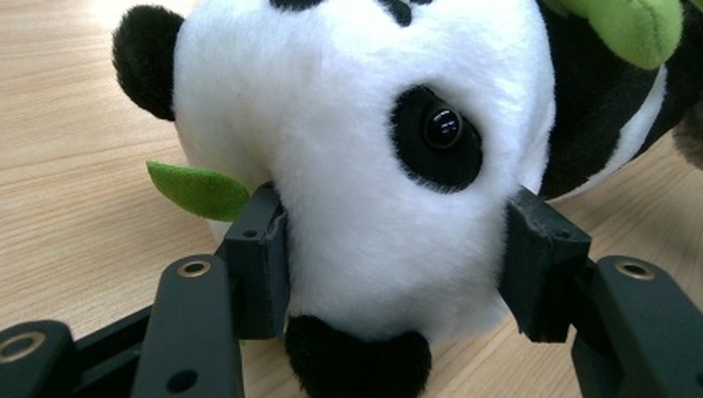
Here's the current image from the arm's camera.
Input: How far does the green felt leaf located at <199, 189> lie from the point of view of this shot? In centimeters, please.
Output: Around 10.3 centimeters
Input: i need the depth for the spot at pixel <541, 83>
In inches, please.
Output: Around 3.1 inches
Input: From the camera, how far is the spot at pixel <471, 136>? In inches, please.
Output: Around 3.0 inches
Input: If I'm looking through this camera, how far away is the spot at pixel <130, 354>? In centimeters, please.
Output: Around 6.2 centimeters
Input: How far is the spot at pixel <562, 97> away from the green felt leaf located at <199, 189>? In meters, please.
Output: Around 0.114 meters
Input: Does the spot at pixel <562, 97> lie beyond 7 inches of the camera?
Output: No
